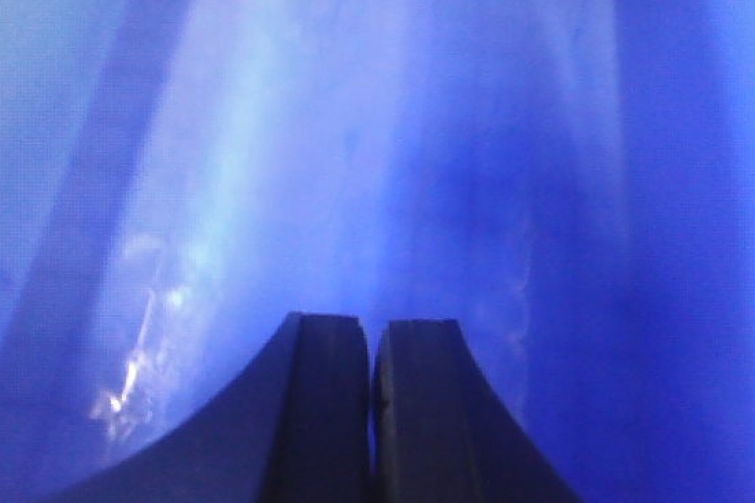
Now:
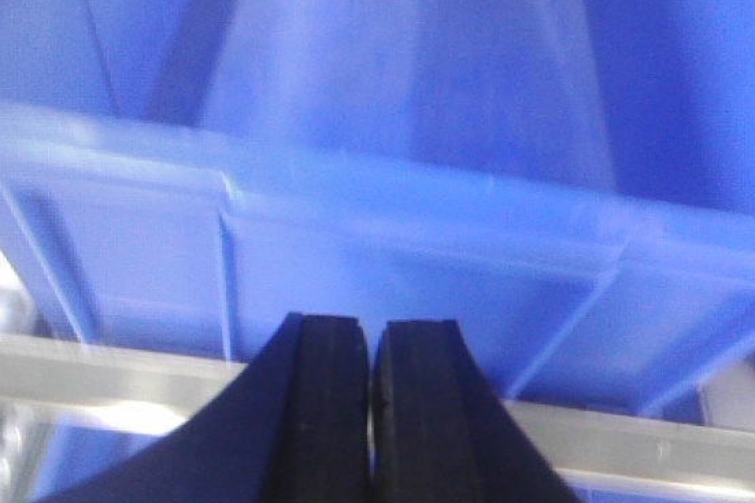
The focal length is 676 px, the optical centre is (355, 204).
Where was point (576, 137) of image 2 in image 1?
[591, 250]
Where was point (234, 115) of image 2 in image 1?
[160, 235]
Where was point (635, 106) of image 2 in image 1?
[668, 231]
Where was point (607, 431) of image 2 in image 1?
out of view
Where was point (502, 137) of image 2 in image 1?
[497, 254]
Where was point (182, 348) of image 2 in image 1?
out of view
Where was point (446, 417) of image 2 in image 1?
on the gripper
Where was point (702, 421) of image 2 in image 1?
out of view
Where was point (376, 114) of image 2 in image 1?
[340, 224]
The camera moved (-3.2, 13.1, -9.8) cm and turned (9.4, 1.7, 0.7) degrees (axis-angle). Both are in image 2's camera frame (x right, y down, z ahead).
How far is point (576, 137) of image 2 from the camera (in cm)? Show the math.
Same point in image 1: (591, 250)
Lens distortion: small
Corrected for the turn = (591, 250) rotated by (-9.4, -1.7, -0.7) degrees = (575, 360)
Parallax in y = 360 − 137 = 223 px
Pixels from centre = 360 − 204 = 156 px
Depth = (focal length × move down − pixels from centre × move ahead) ÷ parallax = (676 × 13.1 − 156 × (-9.8)) ÷ 223 = (8855.6 − (-1528.8)) ÷ 223 = 10384.4 ÷ 223 = 46.6 cm
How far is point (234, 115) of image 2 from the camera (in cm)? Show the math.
Same point in image 1: (160, 235)
Lens distortion: small
Corrected for the turn = (160, 235) rotated by (-9.4, -1.7, -0.7) degrees = (135, 351)
Parallax in y = 351 − 115 = 236 px
Pixels from centre = 351 − 204 = 147 px
Depth = (focal length × move down − pixels from centre × move ahead) ÷ parallax = (676 × 13.1 − 147 × (-9.8)) ÷ 236 = (8855.6 − (-1440.6)) ÷ 236 = 10296.2 ÷ 236 = 43.6 cm
